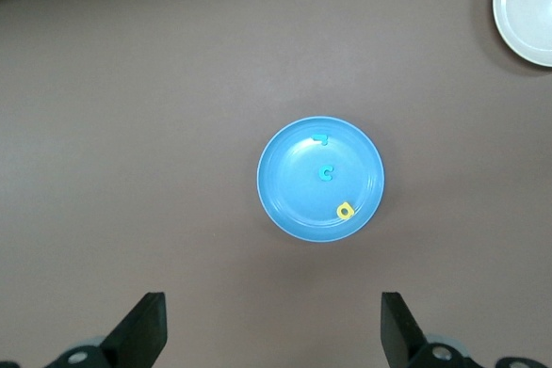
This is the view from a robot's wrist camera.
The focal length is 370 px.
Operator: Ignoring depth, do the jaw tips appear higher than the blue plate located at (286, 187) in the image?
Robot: No.
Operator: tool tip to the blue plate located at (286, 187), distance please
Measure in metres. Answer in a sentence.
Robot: It measures 0.424m.
